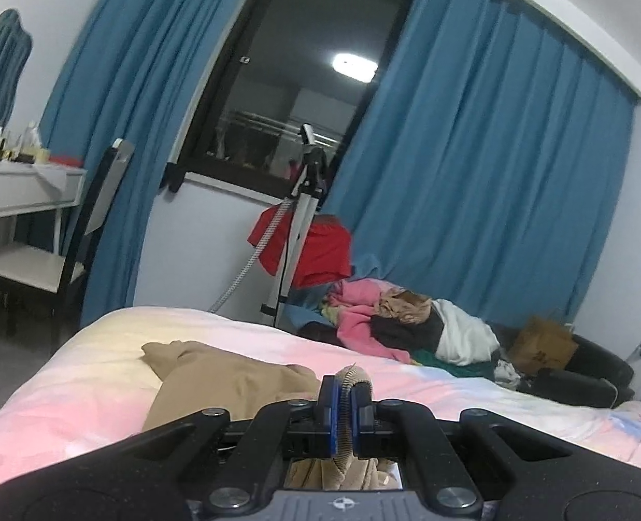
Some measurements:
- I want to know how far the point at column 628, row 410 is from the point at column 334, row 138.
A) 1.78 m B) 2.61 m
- A)
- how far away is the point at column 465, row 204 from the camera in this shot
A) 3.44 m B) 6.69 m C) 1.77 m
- C)
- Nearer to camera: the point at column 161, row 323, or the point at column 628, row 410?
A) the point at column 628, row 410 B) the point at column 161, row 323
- B)
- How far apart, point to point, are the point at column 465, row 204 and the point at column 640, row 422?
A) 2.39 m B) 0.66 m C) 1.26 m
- C)
